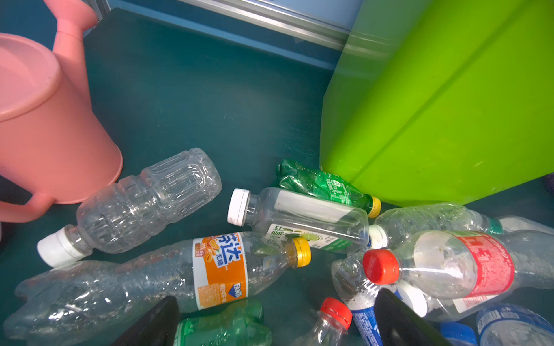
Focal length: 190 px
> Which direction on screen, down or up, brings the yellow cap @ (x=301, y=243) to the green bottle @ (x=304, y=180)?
Up
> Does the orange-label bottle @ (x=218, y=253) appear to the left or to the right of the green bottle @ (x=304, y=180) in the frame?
Left
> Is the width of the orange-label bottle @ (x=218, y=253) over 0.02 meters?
Yes
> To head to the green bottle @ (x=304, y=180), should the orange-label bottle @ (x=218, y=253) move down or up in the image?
Up
